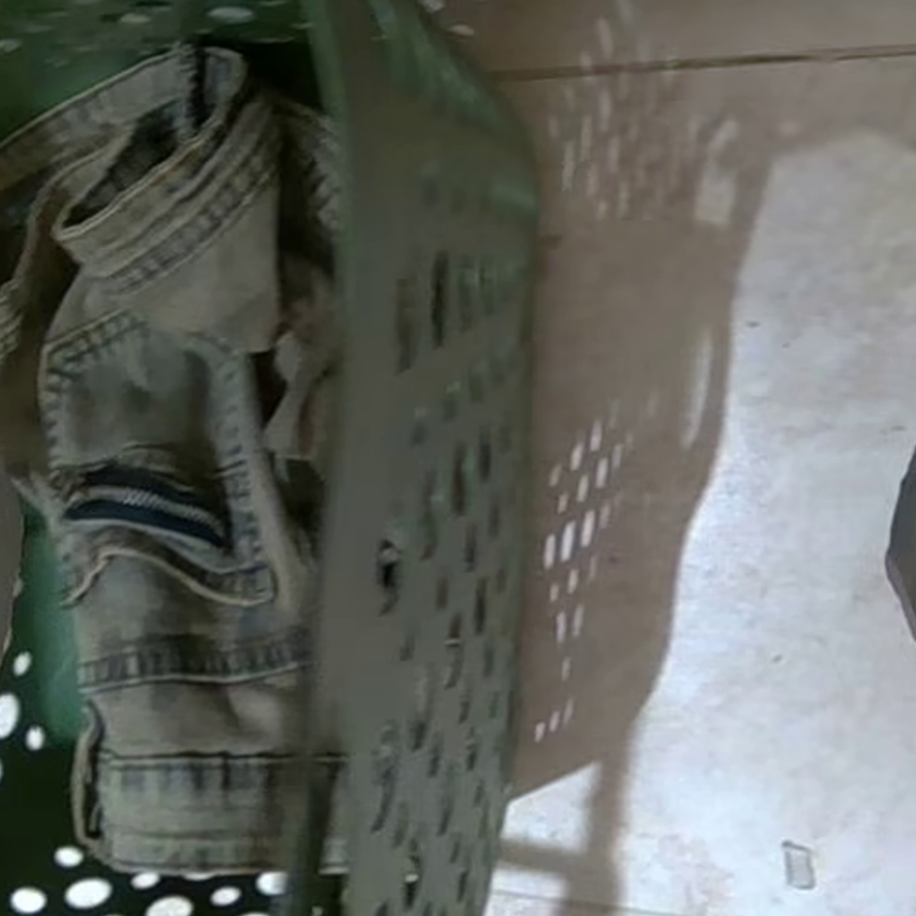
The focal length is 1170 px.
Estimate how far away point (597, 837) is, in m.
0.497
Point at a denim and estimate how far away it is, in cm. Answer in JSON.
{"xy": [123, 250], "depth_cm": 37.4}
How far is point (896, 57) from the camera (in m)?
0.376
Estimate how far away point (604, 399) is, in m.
0.444
